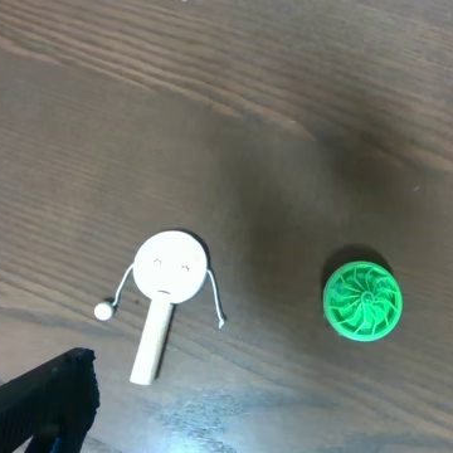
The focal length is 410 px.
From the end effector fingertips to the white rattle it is 20.2 cm.
